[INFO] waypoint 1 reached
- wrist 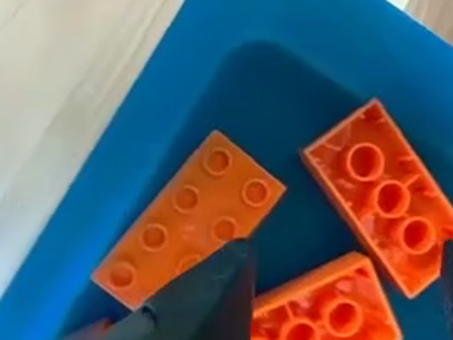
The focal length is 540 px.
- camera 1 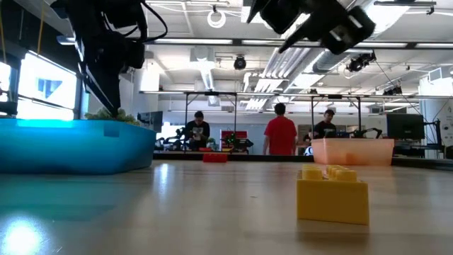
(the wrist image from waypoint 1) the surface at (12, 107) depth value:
19.8 centimeters
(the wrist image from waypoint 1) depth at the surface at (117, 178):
17.1 centimeters
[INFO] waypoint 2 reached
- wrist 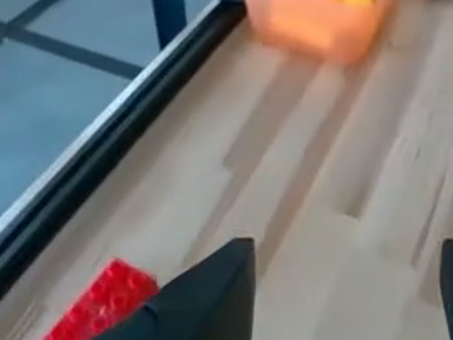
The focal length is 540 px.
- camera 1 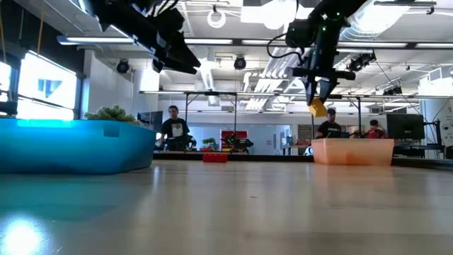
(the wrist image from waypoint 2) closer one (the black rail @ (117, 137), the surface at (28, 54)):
The black rail @ (117, 137)
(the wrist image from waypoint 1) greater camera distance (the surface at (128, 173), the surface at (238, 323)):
The surface at (128, 173)
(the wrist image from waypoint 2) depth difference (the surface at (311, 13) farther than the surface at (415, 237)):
10.6 centimeters
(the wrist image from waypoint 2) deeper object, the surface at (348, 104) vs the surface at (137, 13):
The surface at (137, 13)
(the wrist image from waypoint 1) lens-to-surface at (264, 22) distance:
19.1 centimeters
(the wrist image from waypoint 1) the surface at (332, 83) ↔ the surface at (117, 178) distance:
8.5 centimeters
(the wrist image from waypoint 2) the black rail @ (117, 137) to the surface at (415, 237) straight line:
22.7 centimeters
